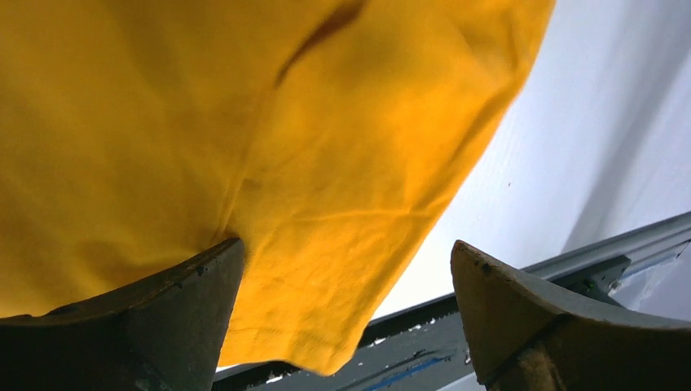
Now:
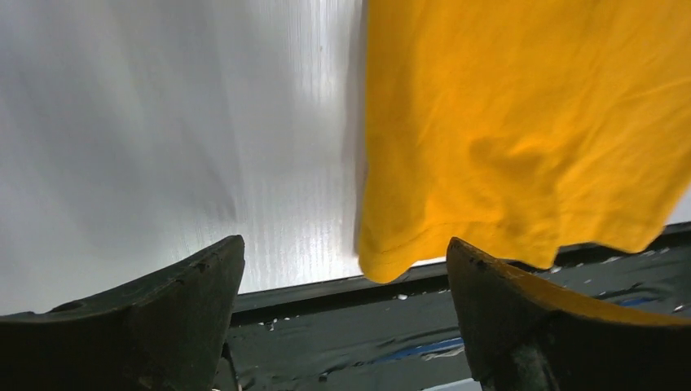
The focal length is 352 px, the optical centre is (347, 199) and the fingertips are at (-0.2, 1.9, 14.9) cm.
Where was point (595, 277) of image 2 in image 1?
[365, 360]
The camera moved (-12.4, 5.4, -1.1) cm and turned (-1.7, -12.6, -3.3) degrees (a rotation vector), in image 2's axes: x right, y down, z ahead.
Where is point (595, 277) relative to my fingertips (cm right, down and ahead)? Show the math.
Same point in image 1: (365, 360)
Lens distortion: small
Corrected for the turn = (365, 360) rotated by (1.7, 12.6, 3.3) degrees = (435, 356)
Parallax in x = 435 - 595 = -160 px
Pixels from centre = 435 - 347 = 88 px
Depth = (focal length * move right - pixels from centre * move ahead) / parallax = (352 * (-12.4) - 88 * (-1.1)) / (-160) = (-4364.8 - (-96.8)) / (-160) = -4268 / (-160) = 26.7 cm
Right of the camera: about 19.1 cm
Down from the camera: about 6.0 cm
From the fingertips = (right, down, depth) - fingertips = (19.1, 6.0, 26.7) - (-0.2, 1.9, 14.9) = (19.3, 4.1, 11.8) cm
Is that point where the fingertips would close? no
